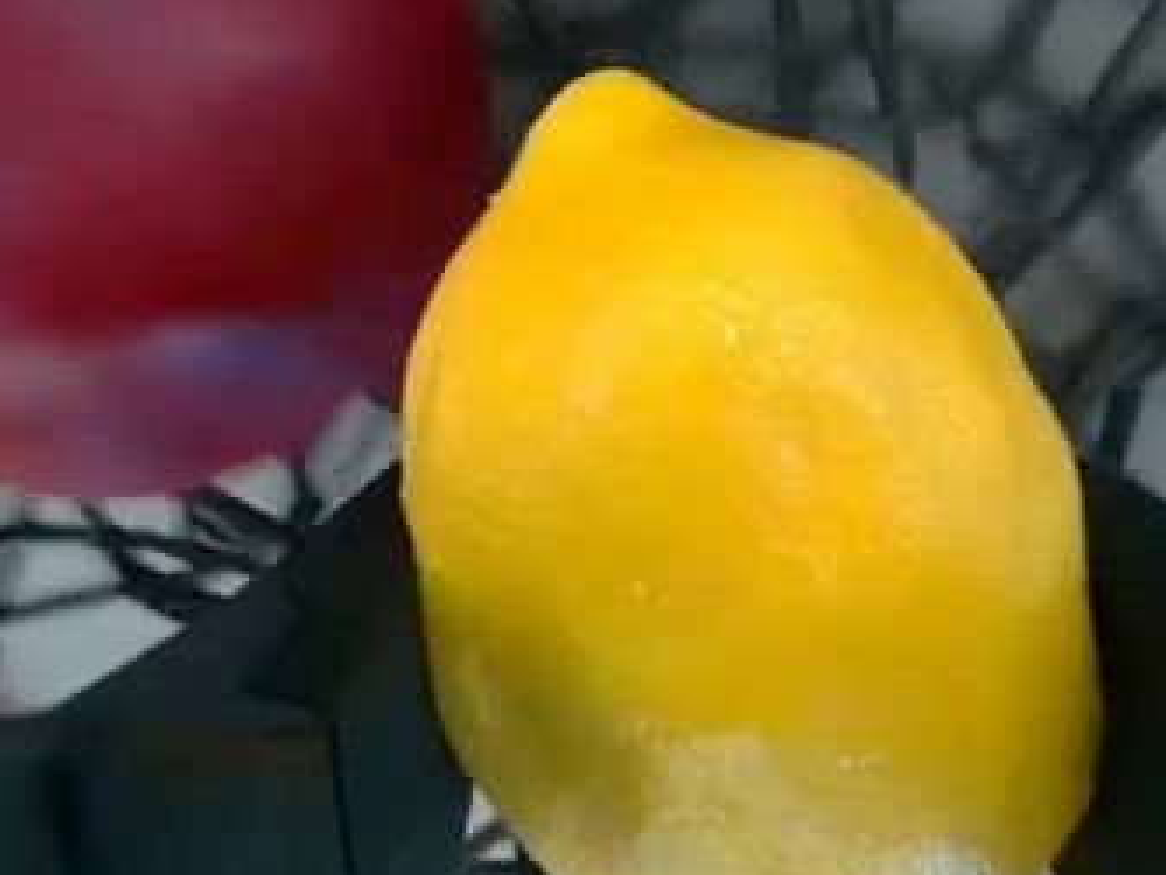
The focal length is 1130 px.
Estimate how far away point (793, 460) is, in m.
0.07
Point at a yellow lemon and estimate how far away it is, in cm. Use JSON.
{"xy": [716, 463], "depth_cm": 6.7}
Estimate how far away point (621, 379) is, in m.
0.07
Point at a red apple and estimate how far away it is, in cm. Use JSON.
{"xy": [68, 99], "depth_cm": 10.0}
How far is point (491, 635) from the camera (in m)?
0.07
